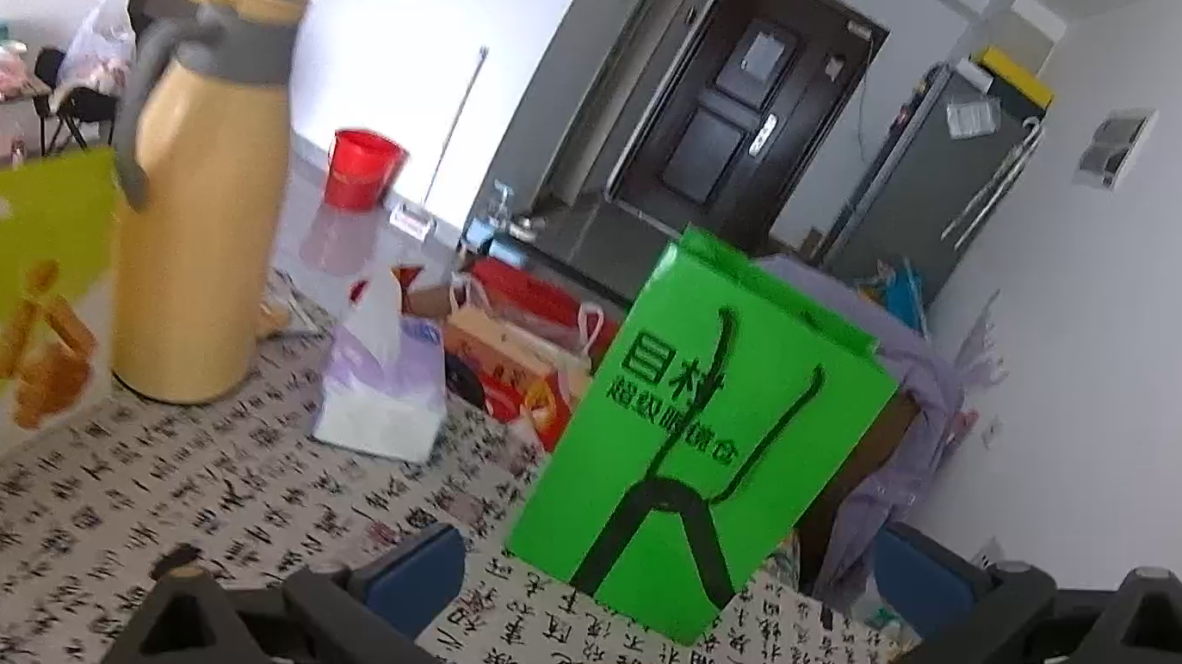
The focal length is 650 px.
* **the green bag end-to-end length:** 29.0 centimetres
* **the green bag measured width:** 17.3 centimetres
* **camera depth of the tissue box at <385, 371>:** 47.6 centimetres
* **est. distance the green bag at <733, 394> to the tissue box at <385, 371>:** 27.4 centimetres
